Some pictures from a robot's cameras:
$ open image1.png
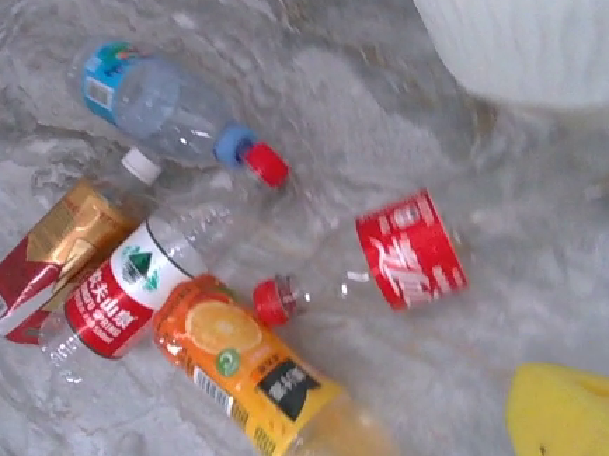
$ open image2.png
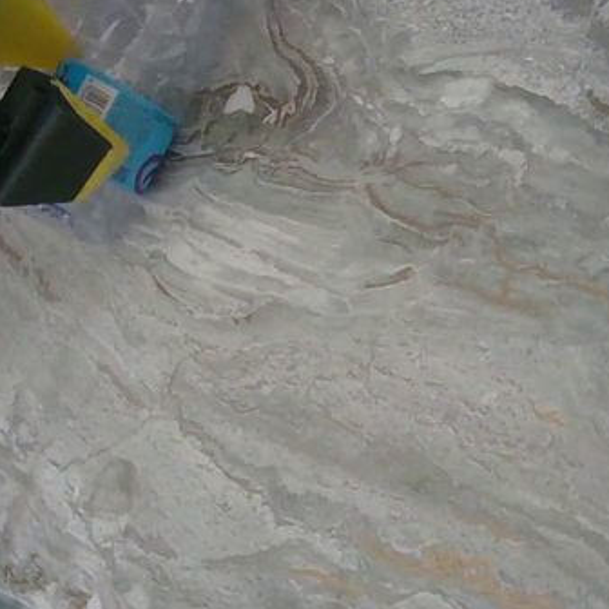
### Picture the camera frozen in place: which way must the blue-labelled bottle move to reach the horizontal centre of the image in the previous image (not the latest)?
right

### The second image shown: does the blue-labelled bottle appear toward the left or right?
left

